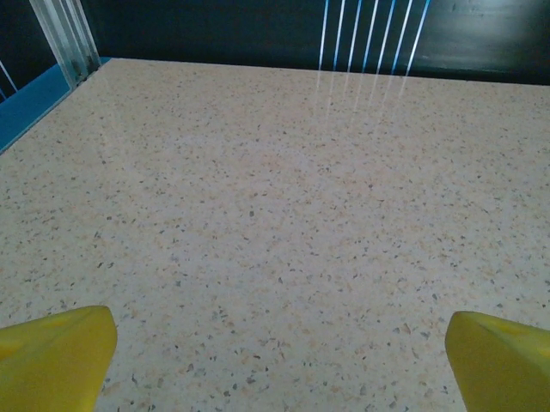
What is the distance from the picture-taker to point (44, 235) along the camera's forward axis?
8.69 inches

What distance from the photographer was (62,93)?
16.34 inches

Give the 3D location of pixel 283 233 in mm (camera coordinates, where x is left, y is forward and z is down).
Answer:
(-6, 224, 19)

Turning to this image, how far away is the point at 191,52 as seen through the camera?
1.457 ft

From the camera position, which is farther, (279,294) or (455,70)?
(455,70)

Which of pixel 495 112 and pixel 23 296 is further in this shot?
pixel 495 112

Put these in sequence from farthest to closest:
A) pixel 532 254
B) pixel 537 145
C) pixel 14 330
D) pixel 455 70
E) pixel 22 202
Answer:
pixel 455 70 → pixel 537 145 → pixel 22 202 → pixel 532 254 → pixel 14 330

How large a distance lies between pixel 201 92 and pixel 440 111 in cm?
25.2

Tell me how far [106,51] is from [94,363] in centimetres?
49.0

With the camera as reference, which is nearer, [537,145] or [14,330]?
[14,330]

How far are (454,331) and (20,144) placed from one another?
0.352 meters

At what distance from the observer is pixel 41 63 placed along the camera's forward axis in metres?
0.410

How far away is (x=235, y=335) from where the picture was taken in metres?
0.175

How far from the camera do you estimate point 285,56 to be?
43.0cm

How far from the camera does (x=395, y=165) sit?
27.8cm

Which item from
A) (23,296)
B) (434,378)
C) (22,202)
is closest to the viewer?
(434,378)

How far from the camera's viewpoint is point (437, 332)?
0.178 m

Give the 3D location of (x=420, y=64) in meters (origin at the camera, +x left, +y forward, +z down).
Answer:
(-0.183, 0.416, -0.176)

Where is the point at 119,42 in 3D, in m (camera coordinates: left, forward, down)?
(0.211, 0.448, -0.221)

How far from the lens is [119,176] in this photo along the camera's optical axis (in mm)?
263

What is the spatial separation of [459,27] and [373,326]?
1.234 ft

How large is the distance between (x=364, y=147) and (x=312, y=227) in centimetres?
10.8

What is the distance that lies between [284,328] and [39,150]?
26.0 centimetres
